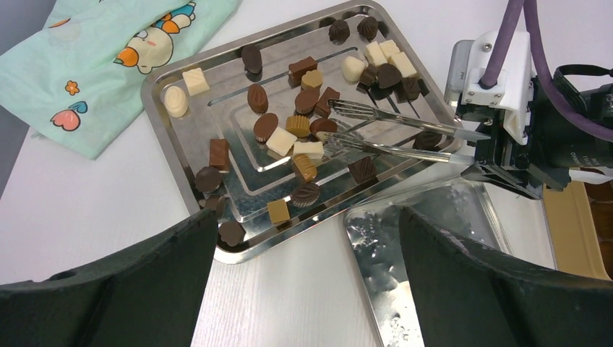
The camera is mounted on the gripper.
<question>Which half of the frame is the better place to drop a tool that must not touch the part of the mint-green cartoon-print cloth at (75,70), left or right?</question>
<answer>right</answer>
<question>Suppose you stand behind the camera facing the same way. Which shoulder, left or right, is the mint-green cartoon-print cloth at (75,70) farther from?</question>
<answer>right</answer>
